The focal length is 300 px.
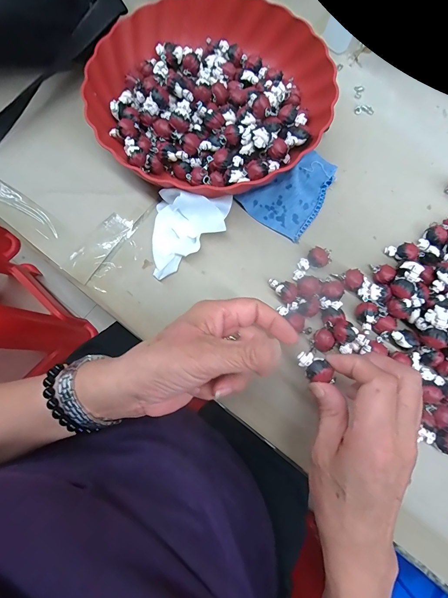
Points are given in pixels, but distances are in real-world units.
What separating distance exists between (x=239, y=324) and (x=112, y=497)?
0.161 metres

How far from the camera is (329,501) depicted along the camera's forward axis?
0.654ft

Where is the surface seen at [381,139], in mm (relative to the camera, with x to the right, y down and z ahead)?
(180, -182, 338)

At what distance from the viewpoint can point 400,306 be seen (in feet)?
0.887

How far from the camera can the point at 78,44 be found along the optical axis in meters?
0.313

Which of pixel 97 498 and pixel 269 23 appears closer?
pixel 97 498

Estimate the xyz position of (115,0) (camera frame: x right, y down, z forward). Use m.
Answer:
(-0.120, -0.332, 0.322)

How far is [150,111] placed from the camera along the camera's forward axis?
287 mm

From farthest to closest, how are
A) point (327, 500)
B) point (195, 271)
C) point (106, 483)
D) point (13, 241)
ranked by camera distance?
point (13, 241) > point (195, 271) > point (106, 483) > point (327, 500)

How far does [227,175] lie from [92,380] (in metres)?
0.214

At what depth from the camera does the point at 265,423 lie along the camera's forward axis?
28.4cm

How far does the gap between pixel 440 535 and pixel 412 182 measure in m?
0.342

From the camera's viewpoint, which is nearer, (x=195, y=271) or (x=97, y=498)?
(x=97, y=498)

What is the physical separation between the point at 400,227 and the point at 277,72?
0.220 meters

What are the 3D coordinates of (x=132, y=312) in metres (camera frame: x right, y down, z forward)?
(-0.091, 0.014, 0.298)

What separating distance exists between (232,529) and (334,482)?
13.2cm

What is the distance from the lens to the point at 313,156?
1.058 feet

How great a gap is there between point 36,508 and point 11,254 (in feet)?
3.490

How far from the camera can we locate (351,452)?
7.72 inches

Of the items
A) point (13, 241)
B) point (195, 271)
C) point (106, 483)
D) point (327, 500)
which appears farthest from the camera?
point (13, 241)

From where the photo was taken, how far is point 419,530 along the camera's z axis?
0.892 ft

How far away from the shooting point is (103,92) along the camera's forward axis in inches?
12.16

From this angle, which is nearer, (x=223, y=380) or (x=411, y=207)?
(x=223, y=380)
